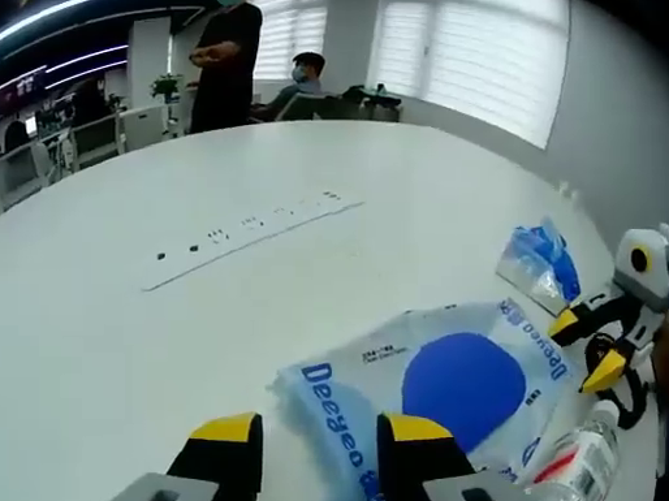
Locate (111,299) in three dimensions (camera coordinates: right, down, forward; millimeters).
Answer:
(-193, 35, 178)

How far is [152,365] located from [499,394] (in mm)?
233

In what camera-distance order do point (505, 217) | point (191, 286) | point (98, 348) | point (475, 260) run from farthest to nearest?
1. point (505, 217)
2. point (475, 260)
3. point (191, 286)
4. point (98, 348)

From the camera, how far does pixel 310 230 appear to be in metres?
0.298

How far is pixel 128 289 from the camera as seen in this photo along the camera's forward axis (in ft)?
0.626

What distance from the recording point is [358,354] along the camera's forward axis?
0.152 meters

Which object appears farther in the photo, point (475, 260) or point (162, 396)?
point (475, 260)

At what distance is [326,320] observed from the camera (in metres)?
0.198

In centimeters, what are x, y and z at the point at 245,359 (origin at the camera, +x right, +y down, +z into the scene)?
(-5.8, 6.9, 16.1)

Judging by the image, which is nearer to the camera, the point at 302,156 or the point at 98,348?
the point at 98,348

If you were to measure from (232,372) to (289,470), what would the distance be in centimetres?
7.1

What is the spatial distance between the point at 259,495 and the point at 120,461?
0.086 meters

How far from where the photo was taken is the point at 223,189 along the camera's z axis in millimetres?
365

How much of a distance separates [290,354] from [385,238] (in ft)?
0.596

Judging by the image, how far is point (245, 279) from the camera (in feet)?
0.729

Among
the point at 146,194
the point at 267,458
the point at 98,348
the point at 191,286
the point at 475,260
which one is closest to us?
the point at 267,458

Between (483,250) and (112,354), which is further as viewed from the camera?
(483,250)

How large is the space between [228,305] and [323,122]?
90.2 centimetres

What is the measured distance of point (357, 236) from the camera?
0.301m

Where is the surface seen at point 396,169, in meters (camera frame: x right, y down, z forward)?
(0.127, -0.169, 0.546)

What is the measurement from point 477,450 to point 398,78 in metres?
2.784

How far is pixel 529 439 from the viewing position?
11.3 centimetres

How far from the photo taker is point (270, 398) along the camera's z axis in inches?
5.56
